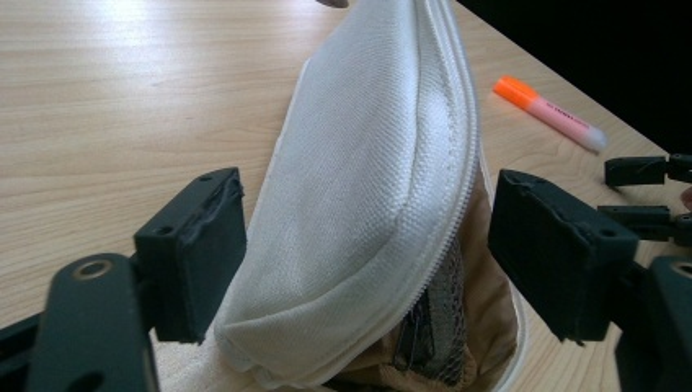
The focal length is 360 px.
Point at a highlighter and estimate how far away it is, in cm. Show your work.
Position in the image: (510, 87)
Endpoints: (497, 80), (604, 146)
Apparent span = √((604 − 497)² + (146 − 80)²) = 126 px
Real span ≈ 12.2 cm
Depth = focal length × real span / apparent span = 360 × 12.2 / 126 = 34.9 cm
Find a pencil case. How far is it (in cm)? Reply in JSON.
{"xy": [368, 306], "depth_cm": 8.7}
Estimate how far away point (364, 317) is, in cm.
8.8
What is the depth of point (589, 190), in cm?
30.5
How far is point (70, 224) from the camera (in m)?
0.16
